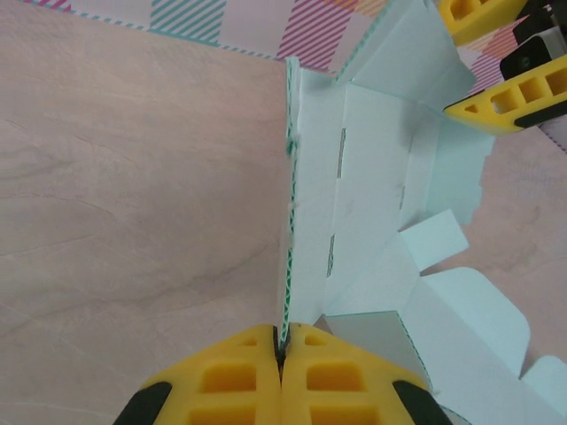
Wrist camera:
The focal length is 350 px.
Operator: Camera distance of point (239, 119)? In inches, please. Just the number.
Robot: 14.1
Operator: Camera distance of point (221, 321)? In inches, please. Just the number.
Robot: 8.3
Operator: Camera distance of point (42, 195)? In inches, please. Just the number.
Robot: 8.9
